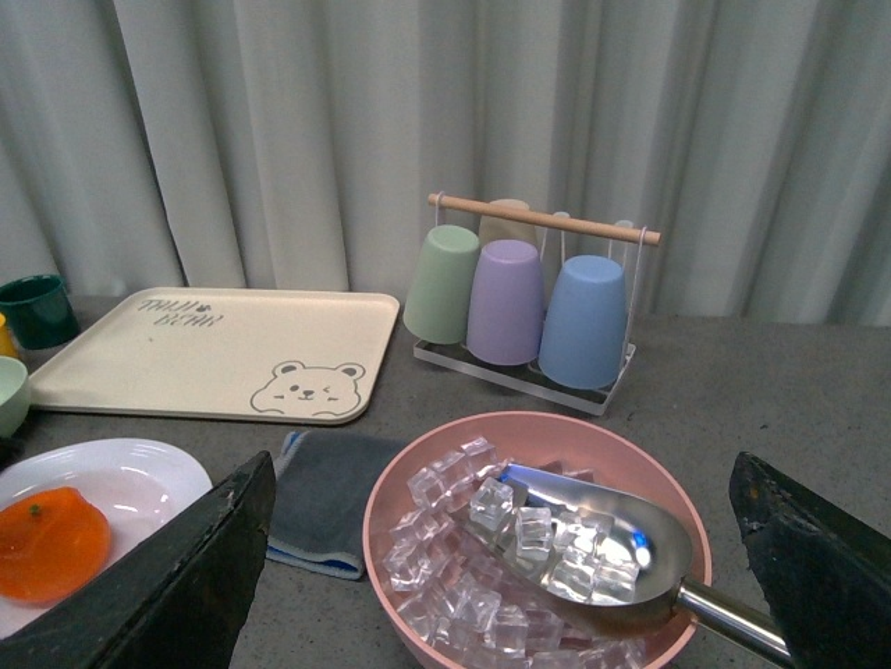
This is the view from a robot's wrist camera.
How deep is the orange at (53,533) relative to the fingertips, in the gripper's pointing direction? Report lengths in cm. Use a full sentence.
In the gripper's forward direction, the gap from the tips to the orange at (53,533) measures 18.1cm.

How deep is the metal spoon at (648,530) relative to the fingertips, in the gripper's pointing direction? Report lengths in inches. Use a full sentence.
The along-axis distance from the fingertips to the metal spoon at (648,530) works out to 5.7in.

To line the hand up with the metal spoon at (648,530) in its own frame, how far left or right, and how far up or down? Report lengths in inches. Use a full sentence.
The alignment correction needed for the metal spoon at (648,530) in the tool frame is 4.2in to the right and 7.2in down.

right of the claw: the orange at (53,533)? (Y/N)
N

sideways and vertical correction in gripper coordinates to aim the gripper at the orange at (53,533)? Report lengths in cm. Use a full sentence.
To line the gripper up with the orange at (53,533) in its own frame, it should move 27.6cm to the left and 23.0cm down.

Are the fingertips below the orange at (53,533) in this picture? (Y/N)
N.

